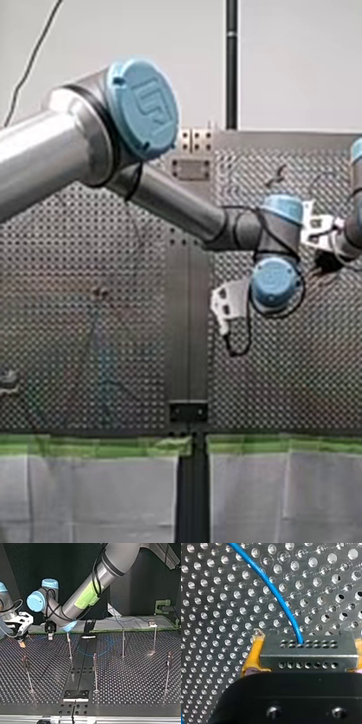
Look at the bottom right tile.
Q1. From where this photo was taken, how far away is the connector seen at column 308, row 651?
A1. I'd say 4.5 inches.

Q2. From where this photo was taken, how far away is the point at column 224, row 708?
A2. I'd say 3.2 inches.

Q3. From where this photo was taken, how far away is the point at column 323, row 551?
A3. I'd say 9.5 inches.

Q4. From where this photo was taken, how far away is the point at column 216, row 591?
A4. I'd say 12.6 inches.

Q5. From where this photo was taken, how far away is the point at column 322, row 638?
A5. I'd say 4.8 inches.

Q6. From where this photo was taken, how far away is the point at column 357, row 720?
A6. I'd say 2.7 inches.

